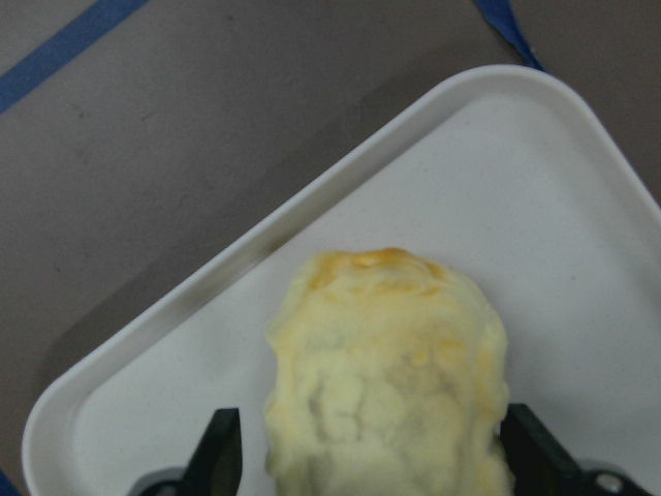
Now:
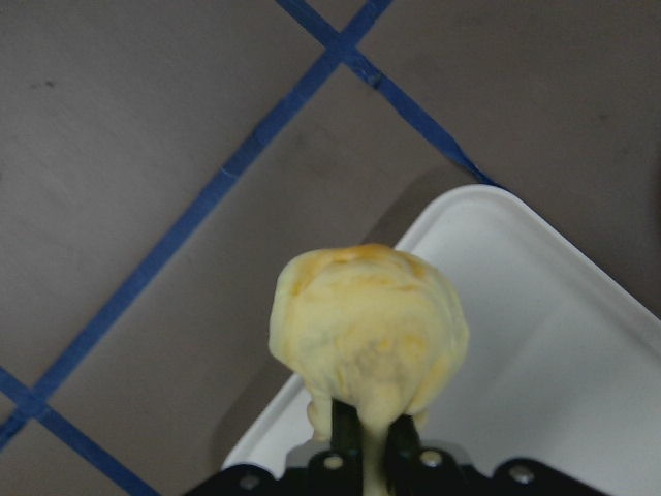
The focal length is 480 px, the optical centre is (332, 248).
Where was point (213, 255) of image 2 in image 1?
[104, 93]
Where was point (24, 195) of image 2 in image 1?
out of view
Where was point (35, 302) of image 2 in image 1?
out of view
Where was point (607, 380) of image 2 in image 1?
[646, 424]
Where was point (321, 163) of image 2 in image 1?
out of view
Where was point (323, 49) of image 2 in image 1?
out of view
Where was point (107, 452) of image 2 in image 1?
out of view
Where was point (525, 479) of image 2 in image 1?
on the gripper
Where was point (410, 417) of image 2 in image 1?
on the gripper
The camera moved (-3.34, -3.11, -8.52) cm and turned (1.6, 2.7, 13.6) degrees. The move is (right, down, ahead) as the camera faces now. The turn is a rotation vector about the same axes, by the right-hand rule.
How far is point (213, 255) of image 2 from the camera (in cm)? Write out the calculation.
Same point in image 1: (104, 93)
Lens distortion: small
Corrected for the turn = (104, 93) rotated by (-1.6, -2.7, -13.6) degrees = (48, 165)
Disparity in x = 48 - 213 = -165 px
Pixels from centre = 48 - 332 = -284 px
Depth = (focal length · move right - pixels from centre · move ahead) / disparity = (480 · (-3.34) - (-284) · (-8.52)) / (-165) = (-1603.2 - 2419.68) / (-165) = -4022.88 / (-165) = 24.4 cm
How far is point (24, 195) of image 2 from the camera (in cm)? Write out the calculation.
Same point in image 1: out of view, so can't triangulate
Depth by eye ≈ 23.7 cm
